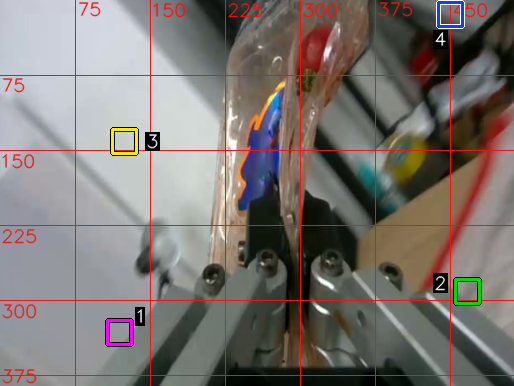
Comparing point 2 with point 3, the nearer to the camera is point 2.
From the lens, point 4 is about 2046 millimeters away.
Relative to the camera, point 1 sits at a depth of 1022 millimeters.
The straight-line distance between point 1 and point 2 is 1094 millimeters.
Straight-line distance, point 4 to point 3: 2448 millimeters.
